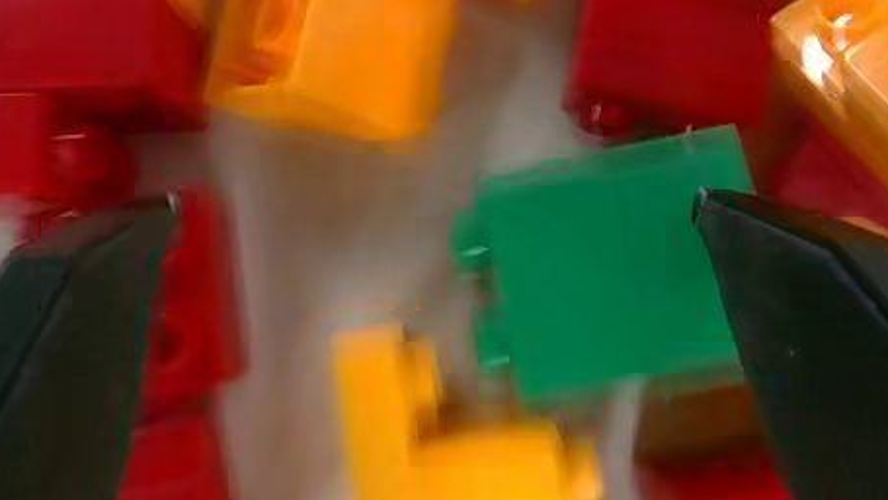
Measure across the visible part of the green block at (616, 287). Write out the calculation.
Real span ≈ 3.0 cm
Endpoints: (590, 154), (633, 374)
Apparent span = √((633 − 590)² + (374 − 154)²) = 224 px
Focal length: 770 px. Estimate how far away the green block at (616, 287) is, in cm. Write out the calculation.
Depth = focal length × real span ÷ apparent span = 770 × 3.0 ÷ 224 = 10.3 cm
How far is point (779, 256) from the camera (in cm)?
8.1
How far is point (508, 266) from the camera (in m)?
0.10
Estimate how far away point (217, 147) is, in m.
0.13
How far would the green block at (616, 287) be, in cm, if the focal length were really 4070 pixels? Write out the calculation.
Depth = focal length × real span ÷ apparent span = 4070 × 3.0 ÷ 224 = 54.5 cm
